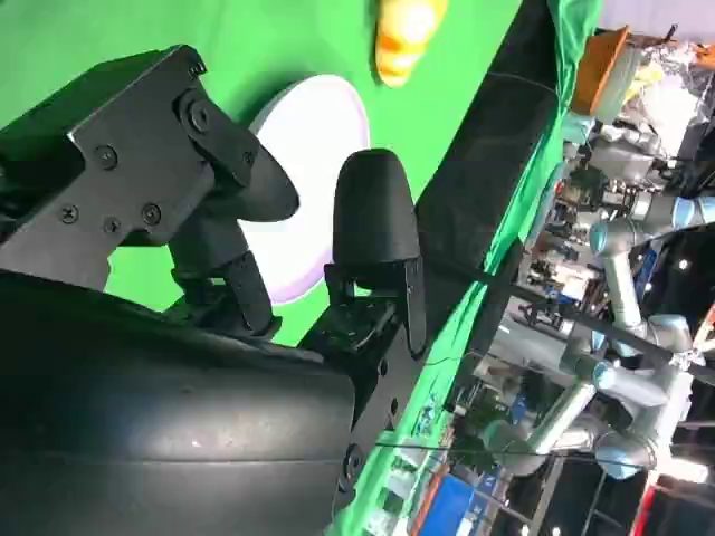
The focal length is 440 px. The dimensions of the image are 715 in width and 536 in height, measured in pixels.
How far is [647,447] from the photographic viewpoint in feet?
3.516

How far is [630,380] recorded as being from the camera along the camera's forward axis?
1109 millimetres

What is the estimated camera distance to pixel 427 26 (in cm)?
35.2

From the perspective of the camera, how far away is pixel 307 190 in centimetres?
36.3

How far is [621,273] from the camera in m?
1.101

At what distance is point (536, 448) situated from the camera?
1.135 meters

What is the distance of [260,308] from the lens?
13.6 cm
